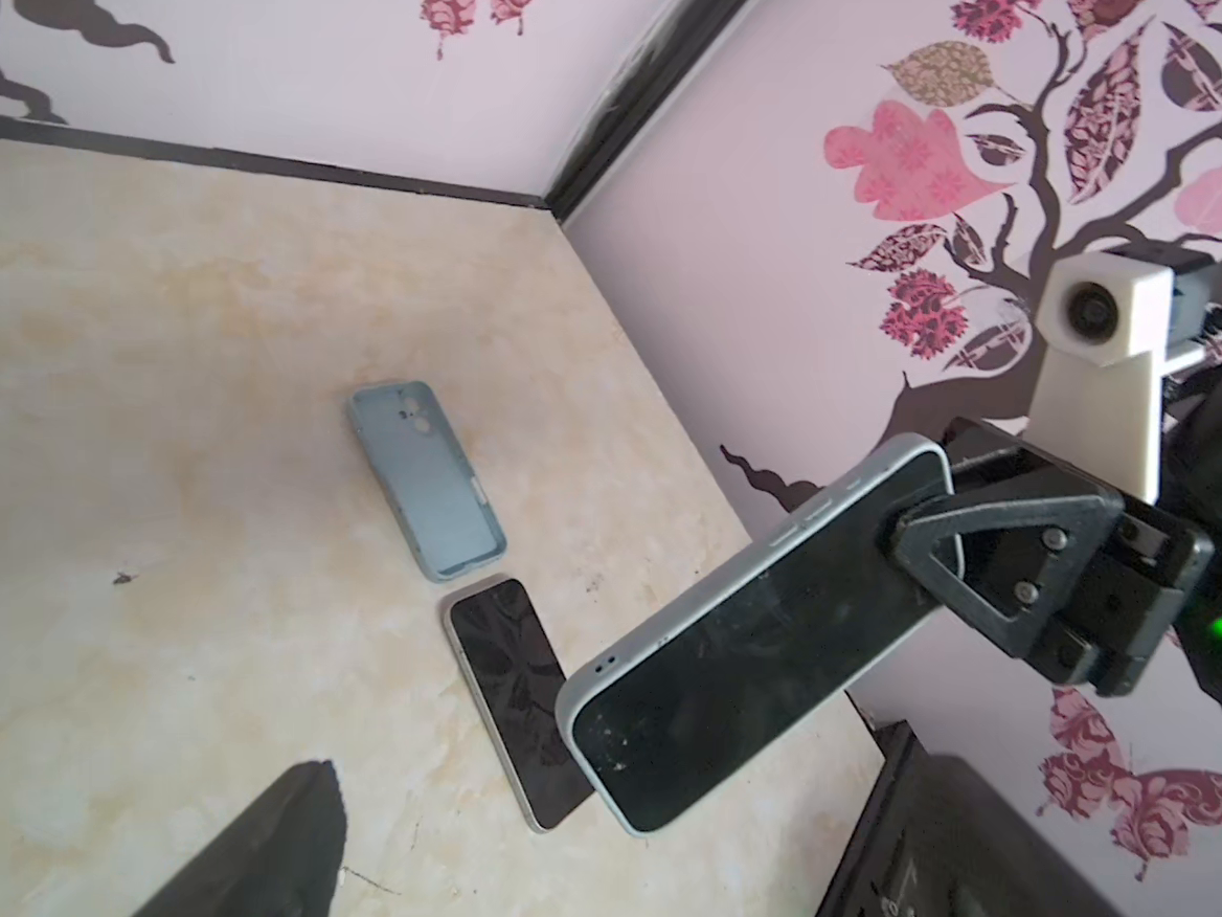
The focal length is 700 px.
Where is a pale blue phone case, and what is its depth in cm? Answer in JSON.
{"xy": [420, 464], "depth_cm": 53.2}
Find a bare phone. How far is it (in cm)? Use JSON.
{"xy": [497, 633], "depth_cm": 48.9}
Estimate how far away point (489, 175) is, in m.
0.86
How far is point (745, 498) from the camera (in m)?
0.88
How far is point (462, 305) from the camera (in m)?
0.68
